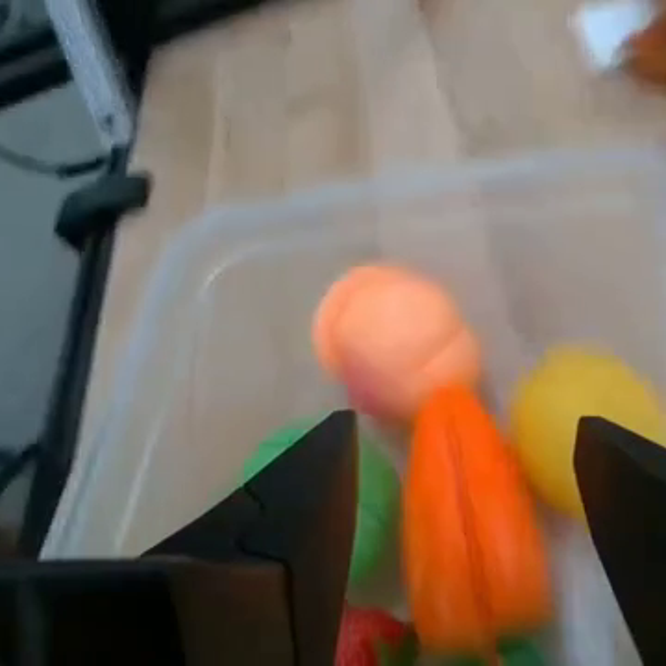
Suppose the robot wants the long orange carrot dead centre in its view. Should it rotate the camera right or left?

right

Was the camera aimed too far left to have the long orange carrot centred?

yes

